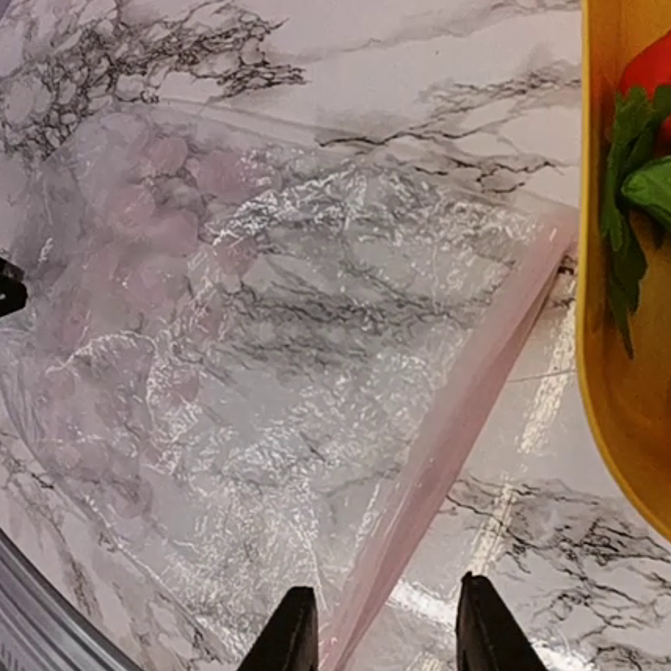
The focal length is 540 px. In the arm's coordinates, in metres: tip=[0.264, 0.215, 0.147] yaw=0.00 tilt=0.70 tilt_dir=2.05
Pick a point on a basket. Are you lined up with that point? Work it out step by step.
Basket: at (635, 0)
Spot straight below the gripper: (495, 500)
Error right in the picture: about 0.092 m
Error up in the picture: about 0.234 m
Picture right, in the arm's axes = (cos(yaw), sin(yaw)) = (cos(0.00), sin(0.00)) = (1.000, 0.000)
Picture up, in the arm's axes = (-sin(yaw), cos(yaw)) = (0.000, 1.000)
Move = error right * picture right + error up * picture up = 0.092 * (1.000, 0.000) + 0.234 * (0.000, 1.000) = (0.092, 0.234) m
Target = tip + move = (0.264, 0.215) + (0.092, 0.234) = (0.356, 0.449) m
Length of the move = sqrt(0.092^2 + 0.234^2) = 0.251 m
Lined up (within 0.02 m)? 0.251 >= 0.02, so no
